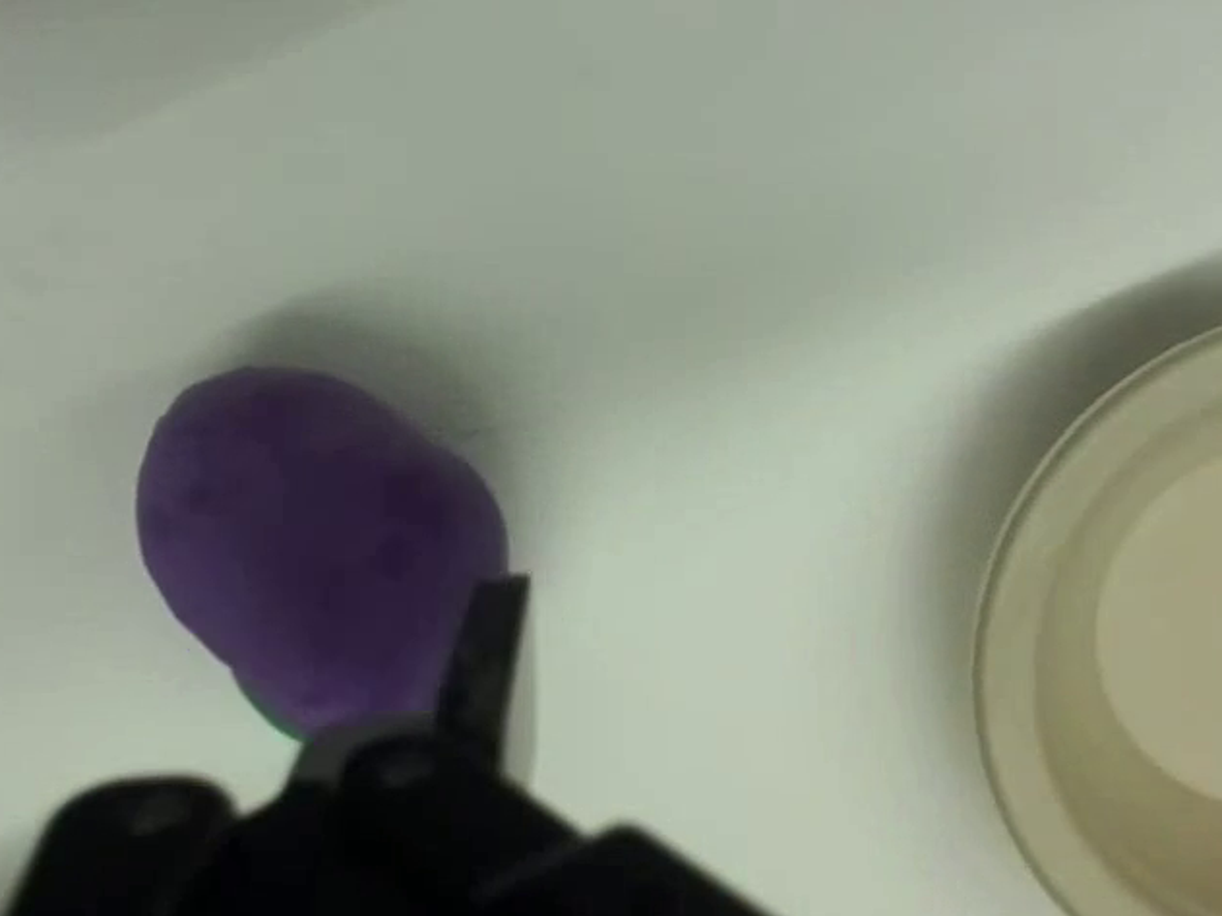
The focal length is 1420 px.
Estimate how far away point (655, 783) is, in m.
0.35
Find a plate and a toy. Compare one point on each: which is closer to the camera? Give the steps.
Plate: at (1205, 624), depth ≈ 33.1 cm
Toy: at (314, 525), depth ≈ 27.8 cm
Depths: 27.8 < 33.1
Closer to the camera: toy
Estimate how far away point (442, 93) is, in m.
0.32
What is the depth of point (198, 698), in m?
0.35
